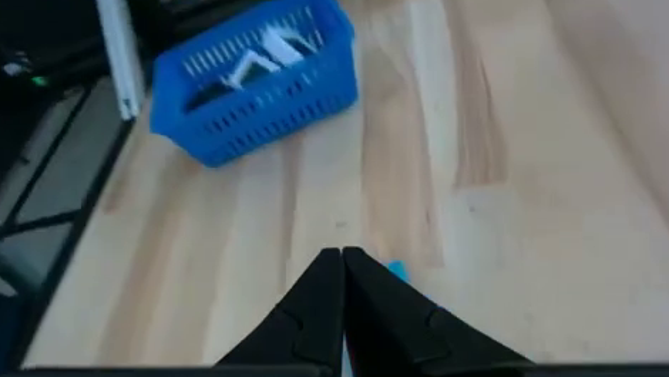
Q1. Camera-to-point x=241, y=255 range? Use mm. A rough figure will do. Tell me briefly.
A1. I'd say 285 mm.

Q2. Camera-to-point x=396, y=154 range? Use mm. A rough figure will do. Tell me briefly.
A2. I'd say 296 mm.

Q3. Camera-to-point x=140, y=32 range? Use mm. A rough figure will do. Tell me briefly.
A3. I'd say 495 mm.

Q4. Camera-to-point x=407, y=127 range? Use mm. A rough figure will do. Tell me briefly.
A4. I'd say 308 mm.

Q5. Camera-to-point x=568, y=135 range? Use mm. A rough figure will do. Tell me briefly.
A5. I'd say 260 mm.

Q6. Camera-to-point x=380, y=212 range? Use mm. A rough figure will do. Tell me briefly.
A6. I'd say 269 mm.

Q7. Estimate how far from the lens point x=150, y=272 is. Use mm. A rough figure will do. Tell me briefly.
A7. Approximately 303 mm.

